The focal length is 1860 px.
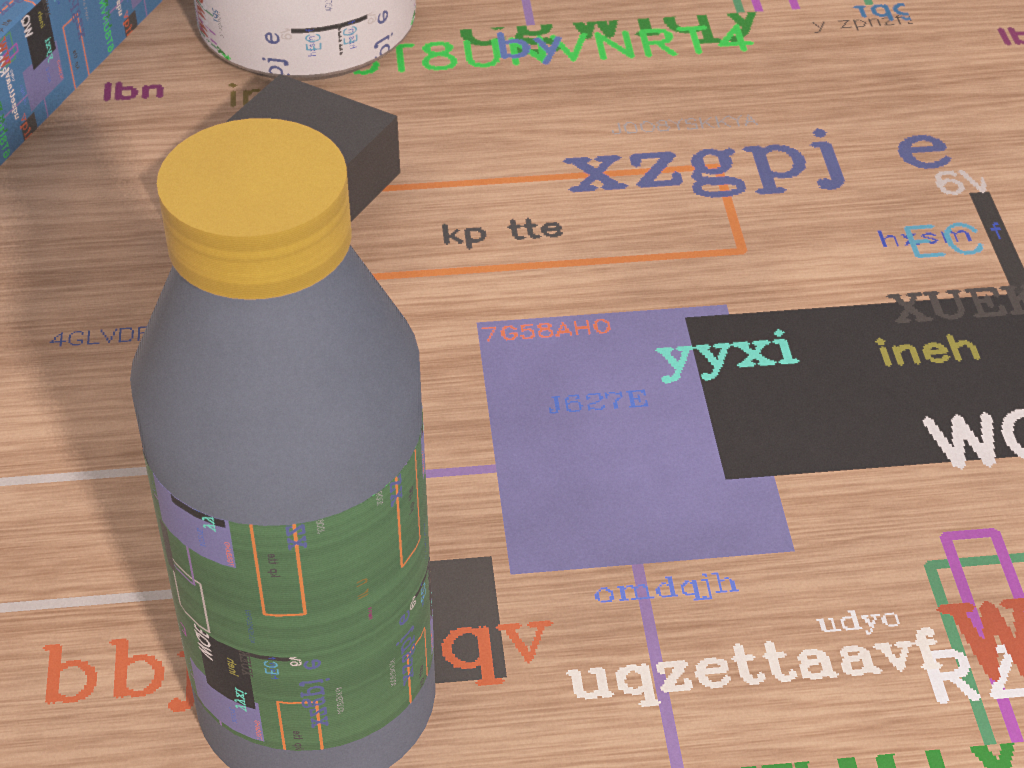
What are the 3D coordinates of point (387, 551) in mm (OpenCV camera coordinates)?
(-22, 30, 335)

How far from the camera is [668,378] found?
45.9 cm

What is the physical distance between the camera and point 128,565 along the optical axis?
417 mm

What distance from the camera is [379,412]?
0.31 m

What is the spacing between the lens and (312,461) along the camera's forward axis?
0.31 metres

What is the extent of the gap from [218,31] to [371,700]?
0.25 m

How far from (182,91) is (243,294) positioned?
266mm

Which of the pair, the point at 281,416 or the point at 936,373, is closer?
the point at 281,416

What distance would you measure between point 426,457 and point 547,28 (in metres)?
0.18

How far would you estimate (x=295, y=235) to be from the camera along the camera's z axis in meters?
0.29

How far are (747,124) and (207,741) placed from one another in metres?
0.25

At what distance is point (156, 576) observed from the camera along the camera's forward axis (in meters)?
0.41

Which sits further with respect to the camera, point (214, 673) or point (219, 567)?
point (214, 673)

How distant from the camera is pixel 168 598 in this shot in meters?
0.41

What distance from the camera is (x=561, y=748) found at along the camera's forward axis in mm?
383

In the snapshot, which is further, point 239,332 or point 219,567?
point 219,567

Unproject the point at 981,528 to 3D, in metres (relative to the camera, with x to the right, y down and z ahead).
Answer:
(0.107, 0.033, 0.425)
